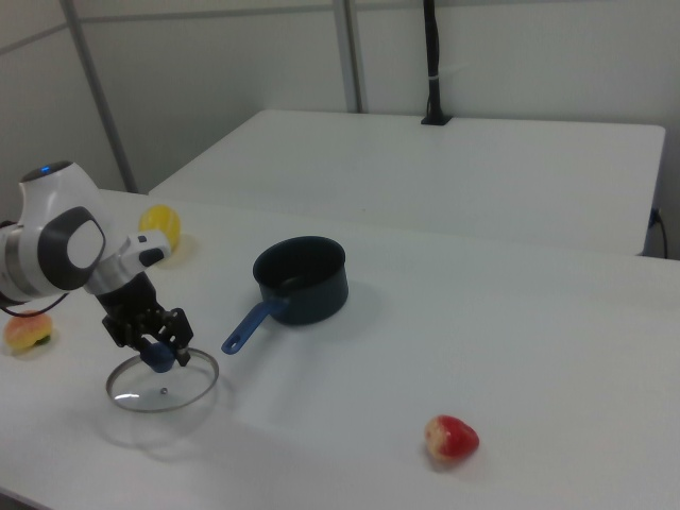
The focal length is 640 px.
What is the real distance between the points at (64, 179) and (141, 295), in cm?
20.0
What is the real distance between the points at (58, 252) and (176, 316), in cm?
22.4
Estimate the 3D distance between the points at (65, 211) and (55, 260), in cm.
7.1
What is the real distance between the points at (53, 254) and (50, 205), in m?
0.070
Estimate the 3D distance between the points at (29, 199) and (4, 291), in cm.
11.5
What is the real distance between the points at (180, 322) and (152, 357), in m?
0.120
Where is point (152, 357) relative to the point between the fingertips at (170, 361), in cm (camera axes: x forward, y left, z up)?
0.7, 3.0, 0.6
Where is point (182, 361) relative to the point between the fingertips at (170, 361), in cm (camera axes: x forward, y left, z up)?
-2.9, -2.5, 0.5
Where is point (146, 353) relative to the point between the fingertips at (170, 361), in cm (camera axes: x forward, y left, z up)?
-0.5, 3.7, 1.4
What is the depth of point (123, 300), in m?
0.903
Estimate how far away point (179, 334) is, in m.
0.942
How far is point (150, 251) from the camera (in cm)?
89.5
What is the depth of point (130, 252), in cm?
88.1
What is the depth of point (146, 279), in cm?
93.2
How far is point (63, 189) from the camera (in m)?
0.801
